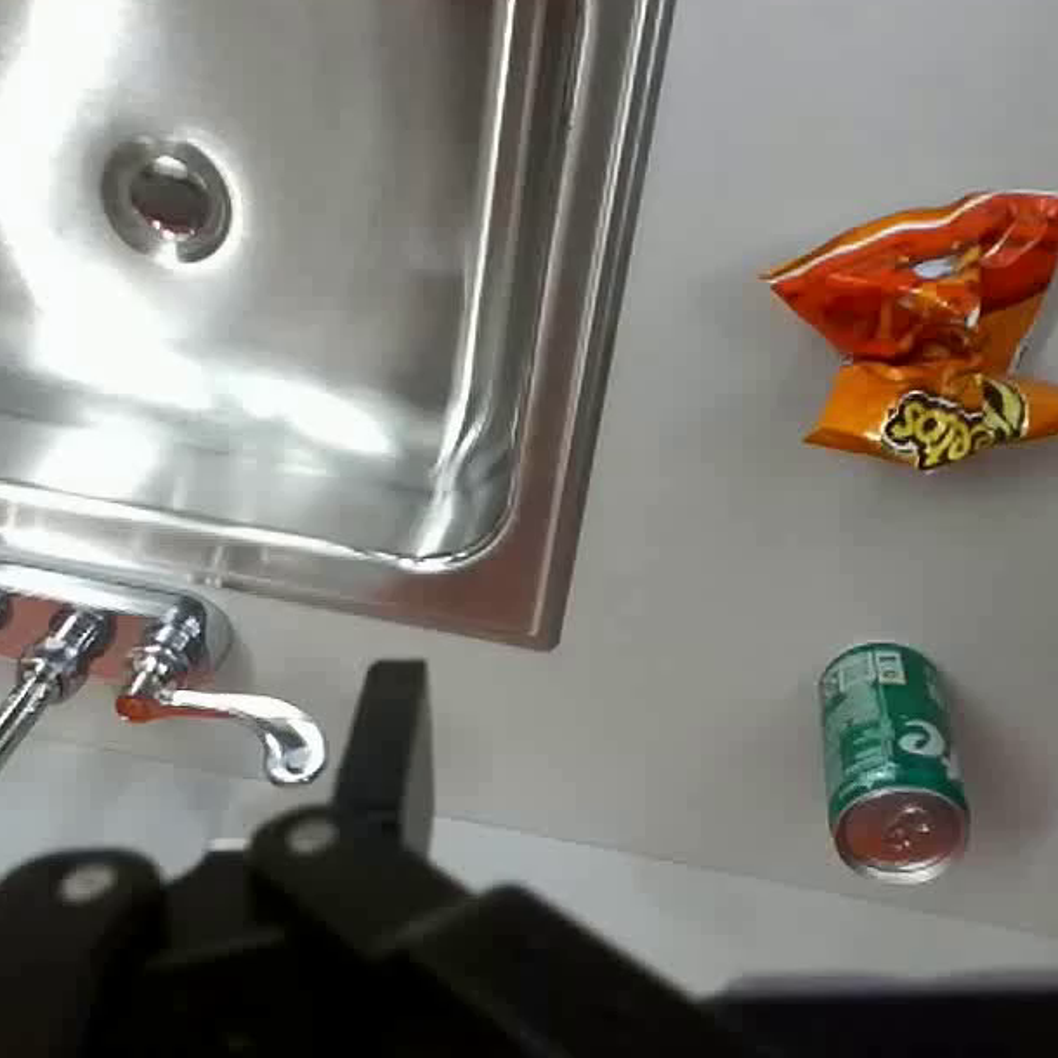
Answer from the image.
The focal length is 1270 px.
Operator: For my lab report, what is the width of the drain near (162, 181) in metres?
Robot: 0.066
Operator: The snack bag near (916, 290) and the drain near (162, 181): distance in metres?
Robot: 0.383
